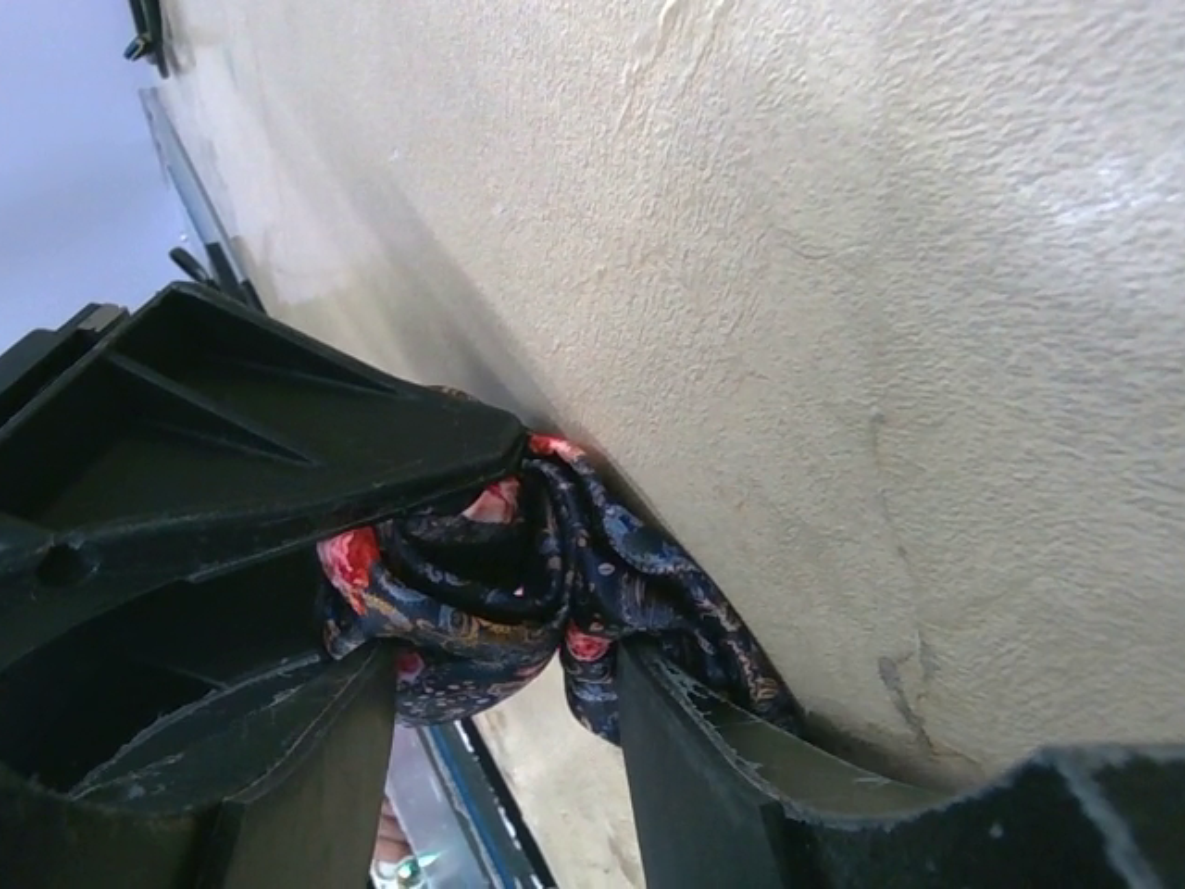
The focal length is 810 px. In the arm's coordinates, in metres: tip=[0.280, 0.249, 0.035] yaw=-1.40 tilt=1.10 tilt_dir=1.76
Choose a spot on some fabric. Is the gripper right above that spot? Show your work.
Fabric: pixel (528, 573)
Where the gripper would land: (499, 653)
Gap right in the image ≈ -0.006 m (measured in the arm's xy plane; from this camera angle, the point appears right of the landing spot)
Gap up in the image ≈ 0.010 m
Image right, in the arm's axes = (cos(yaw), sin(yaw)) = (cos(-1.40), sin(-1.40)) = (0.170, -0.985)
Image up, in the arm's axes = (-sin(yaw), cos(yaw)) = (0.985, 0.170)
Move = gap right × image right + gap up × image up = -0.006 × (0.170, -0.985) + 0.010 × (0.985, 0.170) = (0.009, 0.008) m
Goal = tip + move = (0.280, 0.249) + (0.009, 0.008) = (0.289, 0.257) m
Distance to move = √(0.009² + 0.008²) = 0.012 m
Lined up (within 0.02 m)? 0.012 < 0.02, so yes
